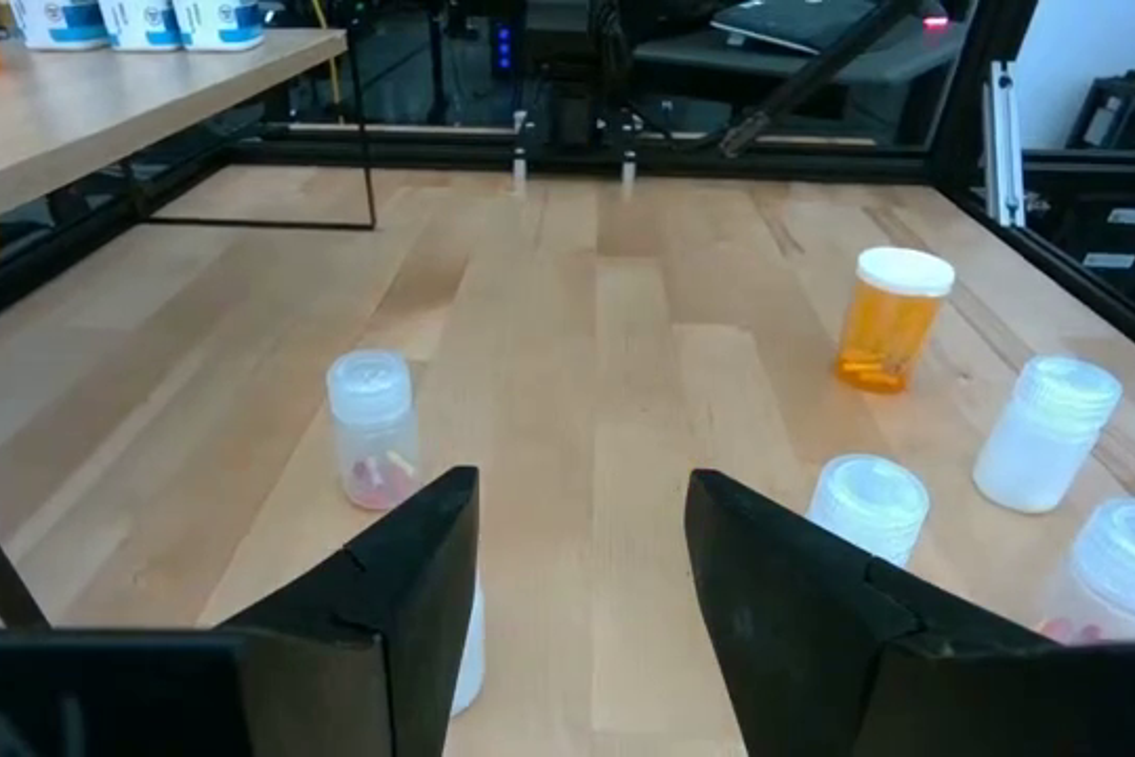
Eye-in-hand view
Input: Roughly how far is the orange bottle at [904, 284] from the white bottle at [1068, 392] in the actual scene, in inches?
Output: Roughly 3.6 in.
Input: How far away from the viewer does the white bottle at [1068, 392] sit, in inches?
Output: Roughly 10.2 in from the viewpoint.
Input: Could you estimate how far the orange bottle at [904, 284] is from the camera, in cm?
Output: Somewhere near 33.0 cm.
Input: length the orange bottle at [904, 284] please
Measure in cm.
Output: I'd guess 7.5 cm.
